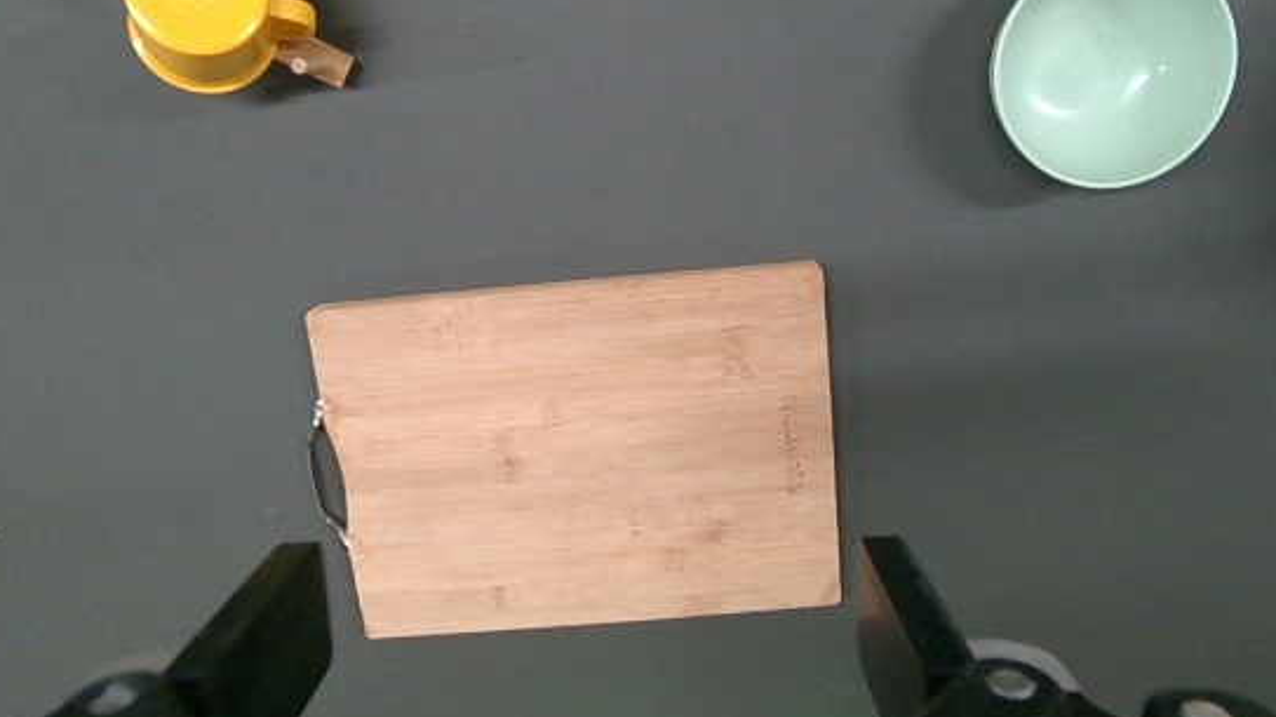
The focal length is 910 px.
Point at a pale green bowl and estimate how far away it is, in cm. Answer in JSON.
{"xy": [1112, 57], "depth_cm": 54.5}
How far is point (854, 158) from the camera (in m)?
0.568
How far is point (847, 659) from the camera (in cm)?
63.9
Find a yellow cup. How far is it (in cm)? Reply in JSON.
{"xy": [210, 27], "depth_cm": 45.8}
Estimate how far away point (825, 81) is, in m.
0.559
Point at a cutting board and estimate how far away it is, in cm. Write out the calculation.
Pixel: (591, 450)
Opposite edges: (343, 472), (830, 432)
Span in the image = sqrt((830 - 343)^2 + (472 - 432)^2) = 489 px
Real span: about 32.4 cm
Depth = focal length * real span / span in the image = 910 * 32.4 / 489 = 60.3 cm
